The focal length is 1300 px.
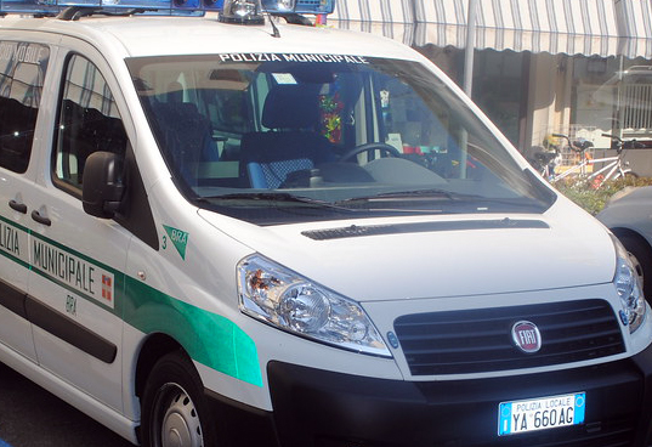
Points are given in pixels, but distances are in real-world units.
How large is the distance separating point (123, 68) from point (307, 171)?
2.93 feet

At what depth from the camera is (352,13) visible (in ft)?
49.0

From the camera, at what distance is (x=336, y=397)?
172 inches

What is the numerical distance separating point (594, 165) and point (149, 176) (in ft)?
49.0

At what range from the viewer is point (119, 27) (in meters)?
5.82

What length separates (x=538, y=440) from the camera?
459 centimetres

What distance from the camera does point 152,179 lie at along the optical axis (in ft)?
16.8

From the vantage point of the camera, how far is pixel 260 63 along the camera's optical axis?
571 centimetres

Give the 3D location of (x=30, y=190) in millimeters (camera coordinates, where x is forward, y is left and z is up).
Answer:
(5960, 1358, 154)

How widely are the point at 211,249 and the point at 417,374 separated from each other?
89 centimetres

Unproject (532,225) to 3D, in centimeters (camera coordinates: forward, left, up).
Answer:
(517, -82, -1)

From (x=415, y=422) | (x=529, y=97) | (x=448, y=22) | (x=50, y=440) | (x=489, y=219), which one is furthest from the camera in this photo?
(x=529, y=97)

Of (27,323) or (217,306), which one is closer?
(217,306)

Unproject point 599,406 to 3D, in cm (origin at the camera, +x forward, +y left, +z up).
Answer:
(471, -99, -66)

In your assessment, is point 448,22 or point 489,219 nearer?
point 489,219

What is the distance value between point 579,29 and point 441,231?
1314 cm

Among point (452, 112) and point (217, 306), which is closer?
point (217, 306)

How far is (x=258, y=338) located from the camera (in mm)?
4477

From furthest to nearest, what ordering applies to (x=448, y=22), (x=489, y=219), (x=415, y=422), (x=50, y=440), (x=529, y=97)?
(x=529, y=97), (x=448, y=22), (x=50, y=440), (x=489, y=219), (x=415, y=422)

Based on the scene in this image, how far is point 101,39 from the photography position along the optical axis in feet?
18.6

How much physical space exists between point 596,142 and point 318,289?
16.1 m

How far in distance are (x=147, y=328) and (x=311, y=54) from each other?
1602 millimetres

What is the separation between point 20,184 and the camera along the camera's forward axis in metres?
6.08
